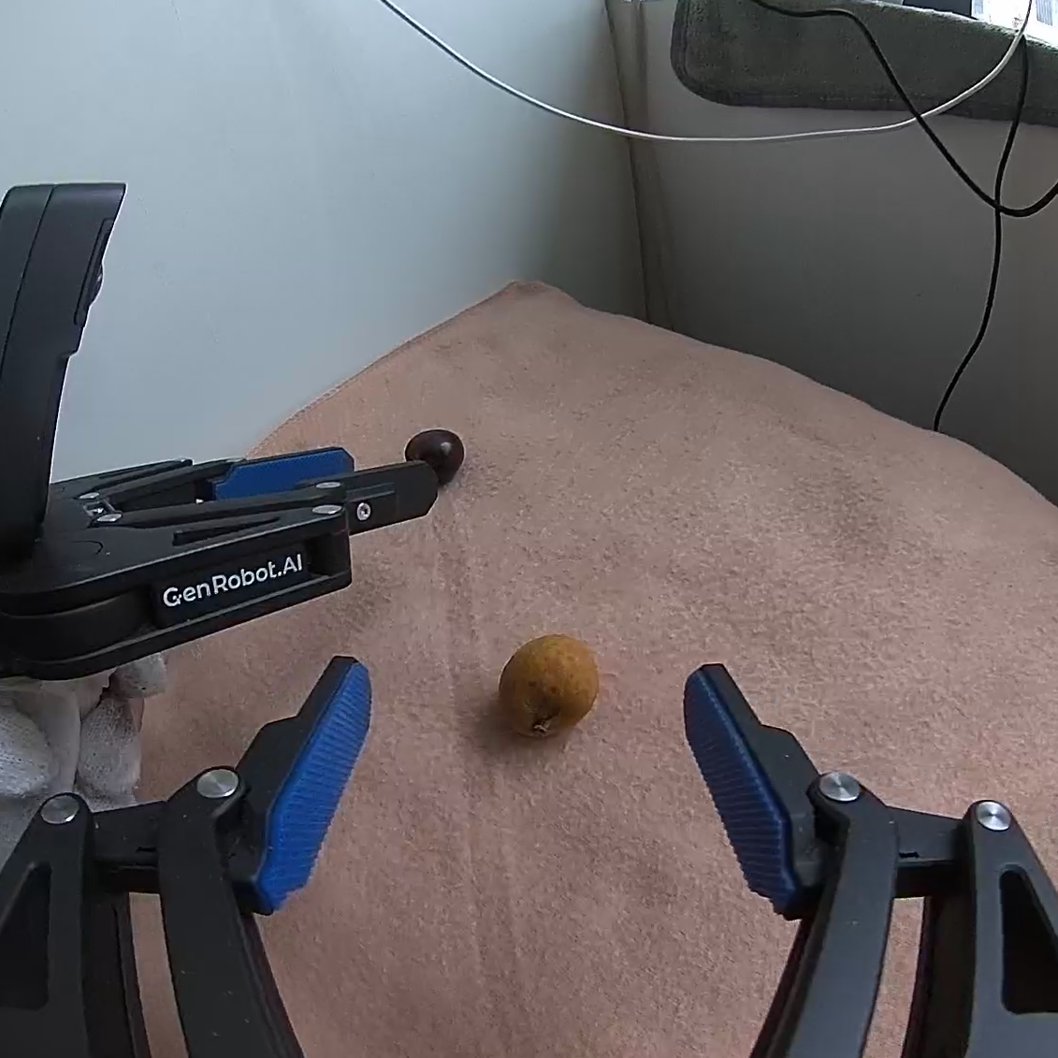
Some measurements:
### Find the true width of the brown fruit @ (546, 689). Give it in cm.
2.8

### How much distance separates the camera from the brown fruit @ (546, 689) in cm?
15.0

